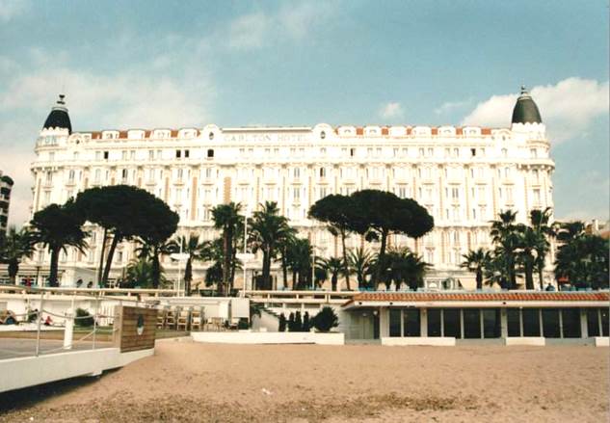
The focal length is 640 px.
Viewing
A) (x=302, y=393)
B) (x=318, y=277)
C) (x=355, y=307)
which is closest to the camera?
(x=302, y=393)

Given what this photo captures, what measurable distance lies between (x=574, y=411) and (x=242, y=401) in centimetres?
906

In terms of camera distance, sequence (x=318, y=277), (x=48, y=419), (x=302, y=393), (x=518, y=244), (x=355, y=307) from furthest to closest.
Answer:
1. (x=318, y=277)
2. (x=518, y=244)
3. (x=355, y=307)
4. (x=302, y=393)
5. (x=48, y=419)

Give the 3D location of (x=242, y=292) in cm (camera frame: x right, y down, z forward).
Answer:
(-560, 724, 5691)

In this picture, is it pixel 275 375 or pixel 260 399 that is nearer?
pixel 260 399

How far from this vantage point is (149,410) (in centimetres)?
1686

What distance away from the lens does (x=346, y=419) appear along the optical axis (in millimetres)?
16203

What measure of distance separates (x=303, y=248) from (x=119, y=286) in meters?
22.4

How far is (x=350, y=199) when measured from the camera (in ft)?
210

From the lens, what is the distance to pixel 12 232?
71750 mm

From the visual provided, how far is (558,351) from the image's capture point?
31.7 meters

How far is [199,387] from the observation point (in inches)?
763

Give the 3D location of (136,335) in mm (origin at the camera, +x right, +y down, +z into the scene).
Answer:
(-5927, 4369, 22375)

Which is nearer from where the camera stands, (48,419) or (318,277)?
(48,419)

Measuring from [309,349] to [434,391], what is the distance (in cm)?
1377

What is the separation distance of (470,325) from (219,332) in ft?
51.4

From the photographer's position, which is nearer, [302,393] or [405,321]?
[302,393]

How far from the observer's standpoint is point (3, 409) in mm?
16469

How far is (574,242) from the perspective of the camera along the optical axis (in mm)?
55094

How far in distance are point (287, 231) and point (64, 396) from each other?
47409 mm

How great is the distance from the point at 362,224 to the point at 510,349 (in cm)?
3039

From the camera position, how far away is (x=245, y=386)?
64.7 ft

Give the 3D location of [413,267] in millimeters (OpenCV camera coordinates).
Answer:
(10424, 5350, 60938)
